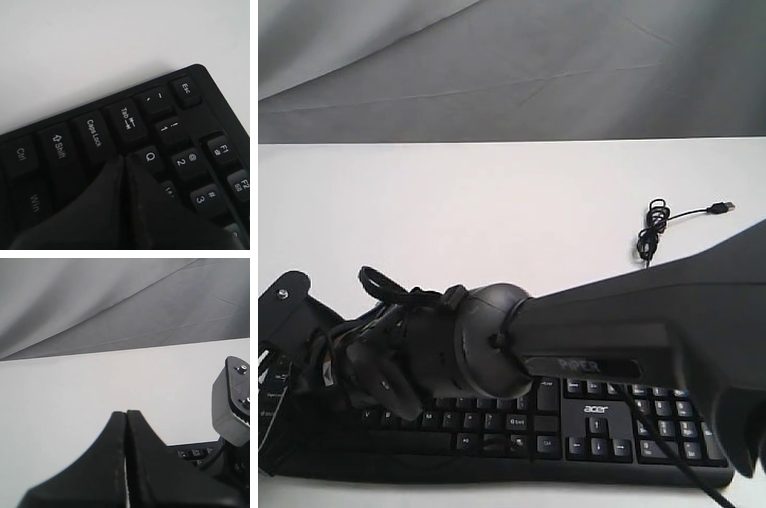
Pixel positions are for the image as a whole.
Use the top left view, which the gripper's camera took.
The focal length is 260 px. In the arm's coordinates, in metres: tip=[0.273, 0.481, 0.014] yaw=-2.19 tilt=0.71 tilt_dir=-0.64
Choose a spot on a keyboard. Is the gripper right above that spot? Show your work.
Keyboard: pixel (59, 150)
Spot straight below the gripper: (121, 190)
Gap right in the picture ≈ -0.032 m
Gap up in the picture ≈ 0.018 m
Picture right, in the arm's axes = (cos(yaw), sin(yaw)) = (cos(-2.19), sin(-2.19)) = (-0.580, -0.814)
Picture up, in the arm's axes = (-sin(yaw), cos(yaw)) = (0.814, -0.580)
Move = gap right × picture right + gap up × picture up = -0.032 × (-0.580, -0.814) + 0.018 × (0.814, -0.580) = (0.033, 0.016) m
Goal = tip + move = (0.273, 0.481) + (0.033, 0.016) = (0.306, 0.497) m
Length of the move = √(0.033² + 0.016²) = 0.037 m
Lined up (within 0.02 m)? 0.037 ≥ 0.02, so no
